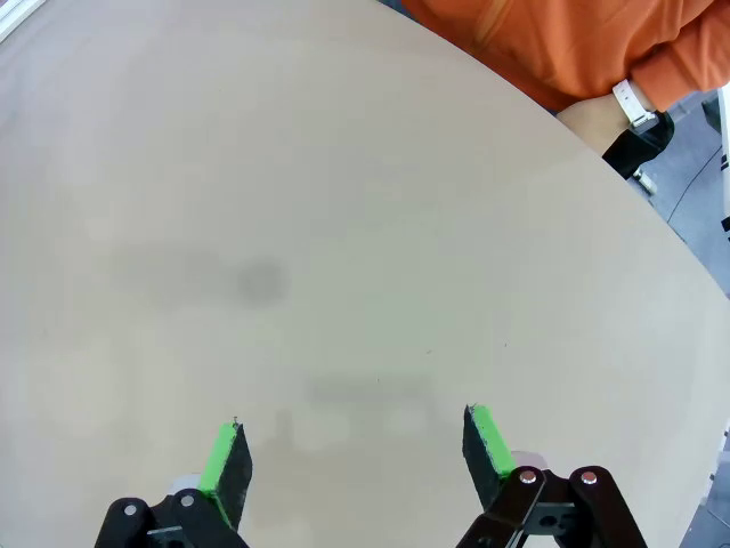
> How far is the spot at pixel x=251, y=514 from where the picture was taken?
a. 12.6cm
b. 23.9cm
b
> How far is the spot at pixel x=121, y=158 from where the picture was taken?
a. 15.3cm
b. 28.0cm
c. 51.4cm
d. 8.3cm
b
> How far is the spot at pixel x=62, y=472 from where the picture was taken?
a. 24.4cm
b. 12.2cm
a
> How far is the spot at pixel x=283, y=263 from where the picture was taken?
a. 15.6cm
b. 26.3cm
b
> How far is the spot at pixel x=659, y=399 from where the picture was taken?
a. 36.5cm
b. 55.5cm
c. 24.1cm
c
> How far is the spot at pixel x=22, y=293 from where the picture was taken?
a. 18.5cm
b. 26.7cm
b
